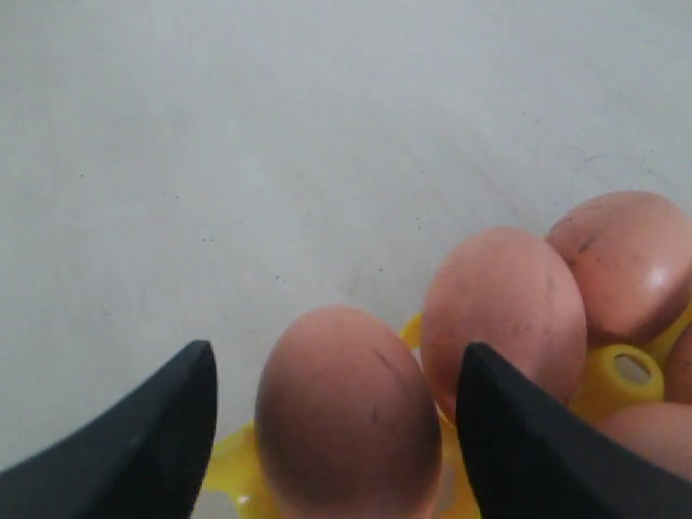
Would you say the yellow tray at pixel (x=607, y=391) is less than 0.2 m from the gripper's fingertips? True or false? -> True.
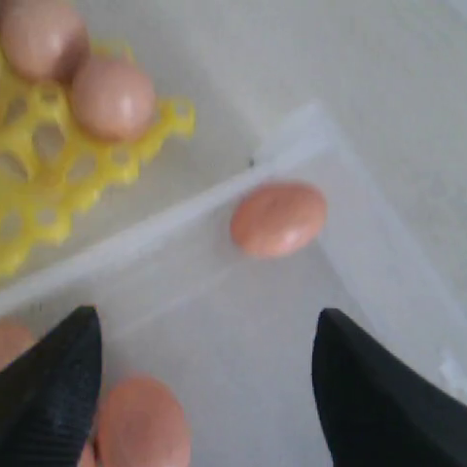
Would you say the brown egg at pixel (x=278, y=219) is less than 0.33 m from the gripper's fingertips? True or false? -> True.
